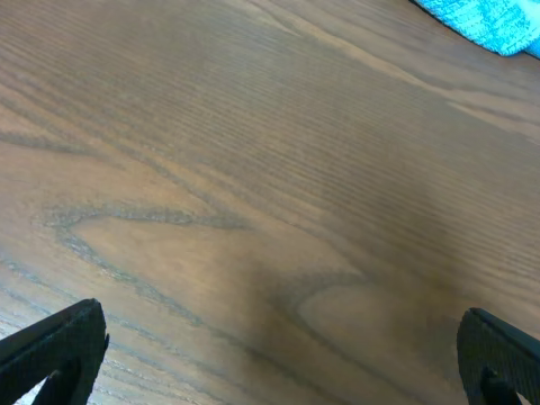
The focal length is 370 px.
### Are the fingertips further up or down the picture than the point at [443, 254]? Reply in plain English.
In the picture, the fingertips appear further down.

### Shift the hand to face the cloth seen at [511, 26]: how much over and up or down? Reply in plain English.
You'd go 21.9 centimeters right and 8.0 centimeters up.

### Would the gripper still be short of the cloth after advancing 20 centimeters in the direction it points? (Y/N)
Y.

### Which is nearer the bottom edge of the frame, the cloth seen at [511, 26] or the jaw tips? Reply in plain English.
The jaw tips are nearer the bottom of the frame than the cloth seen at [511, 26].

